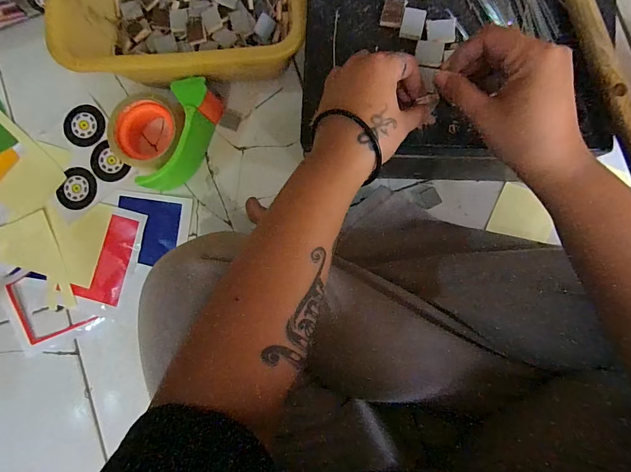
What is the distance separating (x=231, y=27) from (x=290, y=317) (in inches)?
14.41

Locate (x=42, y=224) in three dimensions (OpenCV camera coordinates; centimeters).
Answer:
(-37.3, -1.5, 49.3)

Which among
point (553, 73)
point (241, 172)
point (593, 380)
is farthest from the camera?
point (241, 172)

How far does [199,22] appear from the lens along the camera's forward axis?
42.5 cm

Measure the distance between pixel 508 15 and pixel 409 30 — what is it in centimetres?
8.9

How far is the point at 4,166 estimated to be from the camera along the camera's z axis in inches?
19.73

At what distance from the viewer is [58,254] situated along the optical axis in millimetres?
489

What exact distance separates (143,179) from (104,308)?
0.635 feet

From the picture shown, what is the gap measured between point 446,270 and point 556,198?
0.138m

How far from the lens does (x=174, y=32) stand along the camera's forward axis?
0.430m

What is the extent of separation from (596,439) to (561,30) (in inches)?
13.36

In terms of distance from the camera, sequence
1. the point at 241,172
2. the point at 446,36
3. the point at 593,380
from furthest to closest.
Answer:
the point at 241,172
the point at 446,36
the point at 593,380

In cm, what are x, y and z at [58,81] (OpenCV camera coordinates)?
(-35.6, -21.4, 50.1)

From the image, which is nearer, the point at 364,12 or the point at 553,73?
the point at 553,73

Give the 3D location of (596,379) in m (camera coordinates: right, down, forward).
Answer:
(0.219, 0.112, 0.283)

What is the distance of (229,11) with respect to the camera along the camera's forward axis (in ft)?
1.402

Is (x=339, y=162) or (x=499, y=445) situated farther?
(x=499, y=445)

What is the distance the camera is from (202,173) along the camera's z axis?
48.8 cm

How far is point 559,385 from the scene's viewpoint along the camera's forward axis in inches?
11.79

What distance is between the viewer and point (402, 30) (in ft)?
1.088

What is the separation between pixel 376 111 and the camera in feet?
0.832

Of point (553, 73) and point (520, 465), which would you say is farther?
point (520, 465)
